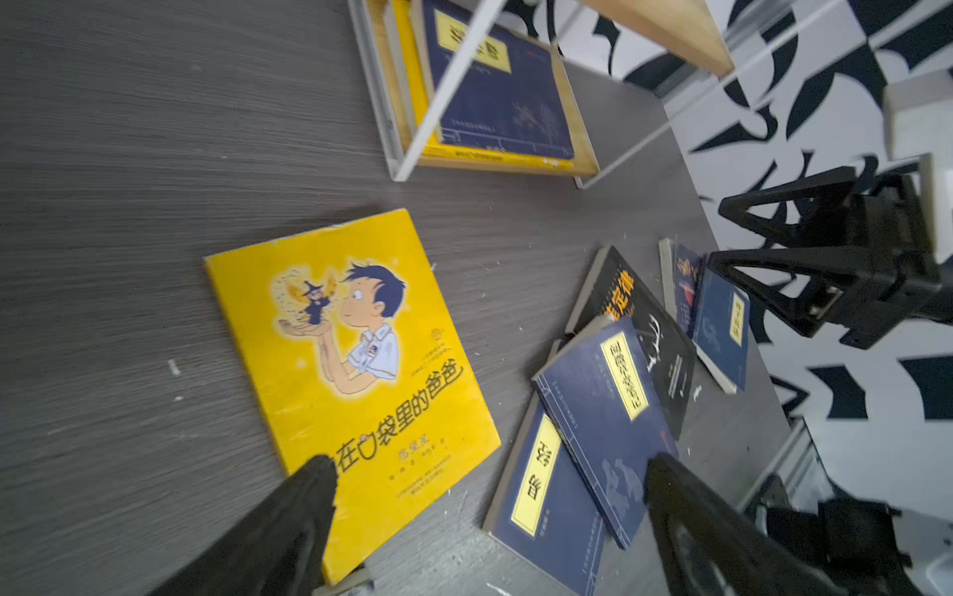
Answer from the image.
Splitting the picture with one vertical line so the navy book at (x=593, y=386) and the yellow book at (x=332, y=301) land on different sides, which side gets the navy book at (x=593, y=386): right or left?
Right
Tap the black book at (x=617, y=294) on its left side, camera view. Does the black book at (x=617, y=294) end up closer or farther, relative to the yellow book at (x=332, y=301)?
Farther
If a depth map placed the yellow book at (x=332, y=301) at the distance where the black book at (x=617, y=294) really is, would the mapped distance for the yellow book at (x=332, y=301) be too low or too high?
Too high
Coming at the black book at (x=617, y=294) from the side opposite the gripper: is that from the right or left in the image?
Right
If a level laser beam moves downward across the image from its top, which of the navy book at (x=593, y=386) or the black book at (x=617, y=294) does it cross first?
The black book
